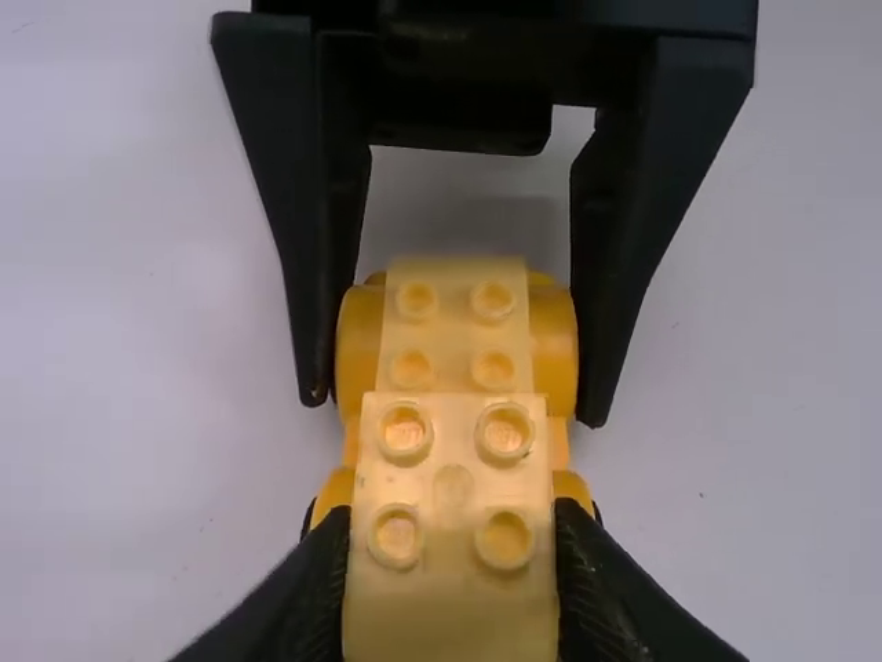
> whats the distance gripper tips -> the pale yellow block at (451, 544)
About 1.3 cm from the pale yellow block at (451, 544).
